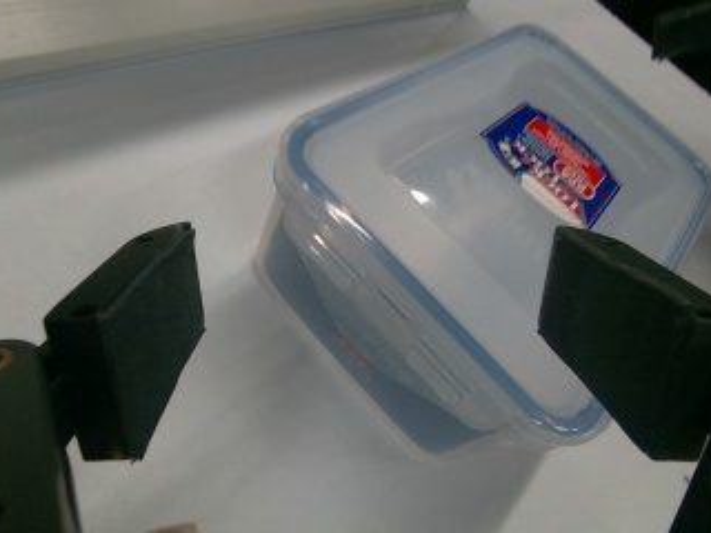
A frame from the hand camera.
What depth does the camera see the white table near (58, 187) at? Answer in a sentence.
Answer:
It's about 17.9 cm away.
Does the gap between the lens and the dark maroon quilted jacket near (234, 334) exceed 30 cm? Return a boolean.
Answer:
I can't find the dark maroon quilted jacket in this picture.
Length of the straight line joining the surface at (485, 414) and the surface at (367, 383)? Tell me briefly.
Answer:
About 5.7 cm apart.
